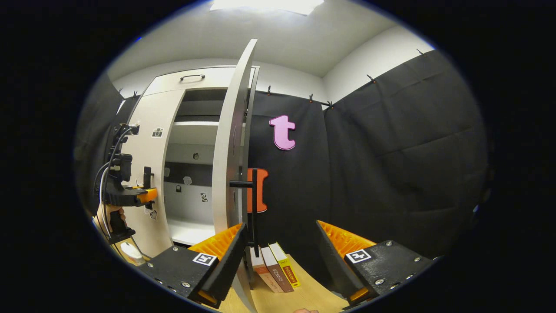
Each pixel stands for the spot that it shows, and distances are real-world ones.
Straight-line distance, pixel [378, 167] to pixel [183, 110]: fifteen inches.
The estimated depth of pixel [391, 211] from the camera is seven inches.
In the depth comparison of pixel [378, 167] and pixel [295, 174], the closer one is pixel [378, 167].
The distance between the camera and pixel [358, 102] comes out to eleven inches.
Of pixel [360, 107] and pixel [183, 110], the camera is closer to pixel [183, 110].
